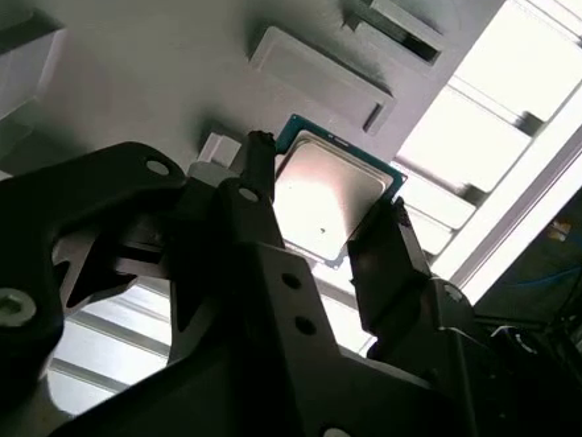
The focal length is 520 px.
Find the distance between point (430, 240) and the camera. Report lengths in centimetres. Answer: roughly 26.1 centimetres
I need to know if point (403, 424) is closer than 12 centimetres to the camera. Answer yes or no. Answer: yes
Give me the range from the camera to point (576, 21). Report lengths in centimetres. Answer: roughly 21.2 centimetres
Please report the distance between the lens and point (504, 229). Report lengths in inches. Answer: roughly 10.2 inches
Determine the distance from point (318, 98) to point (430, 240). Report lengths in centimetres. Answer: roughly 9.7 centimetres
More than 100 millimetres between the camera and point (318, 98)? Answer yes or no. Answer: yes
